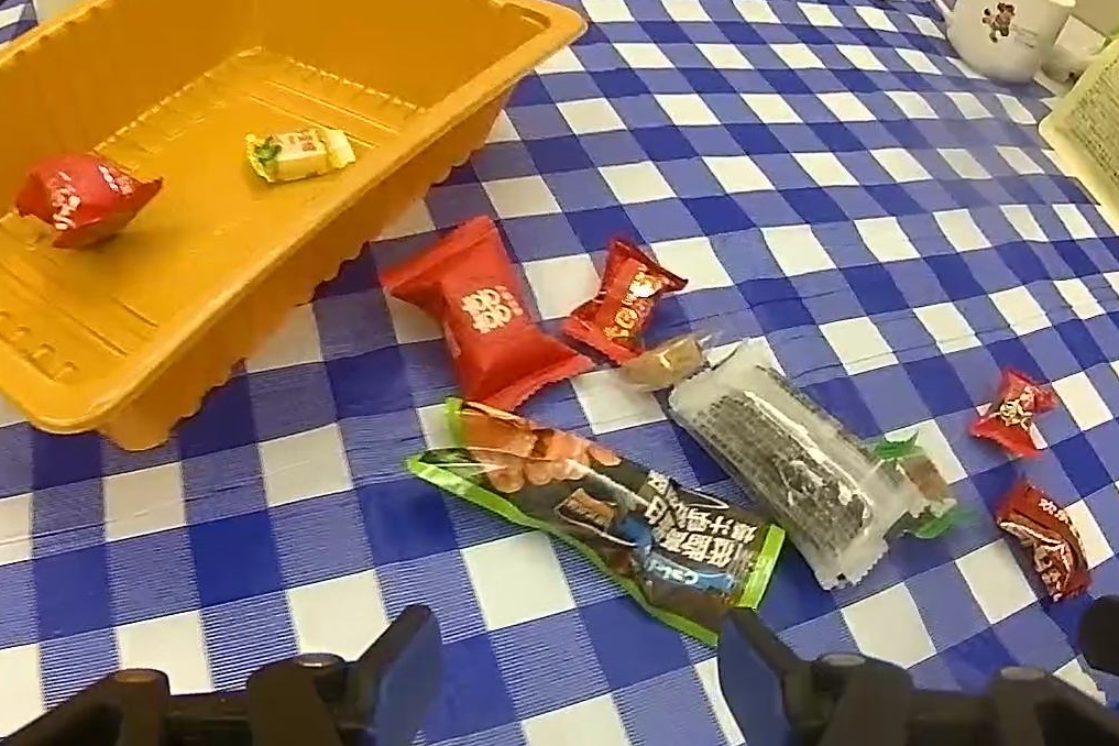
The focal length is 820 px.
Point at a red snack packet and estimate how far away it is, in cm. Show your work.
Location: (464, 281)
Endpoints: (433, 245), (533, 393)
Size in pixels = √((533 - 433)² + (393 - 245)²) = 179 px
Actual size ≈ 6.2 cm
Depth = focal length · actual size / size in pixels = 820 · 6.2 / 179 = 28.4 cm
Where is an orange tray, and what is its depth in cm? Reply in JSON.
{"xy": [256, 28], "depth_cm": 37.8}
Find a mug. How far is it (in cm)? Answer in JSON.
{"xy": [1008, 12], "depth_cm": 47.4}
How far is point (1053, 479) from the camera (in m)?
0.303
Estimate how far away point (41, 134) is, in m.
0.295
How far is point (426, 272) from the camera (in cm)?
27.2
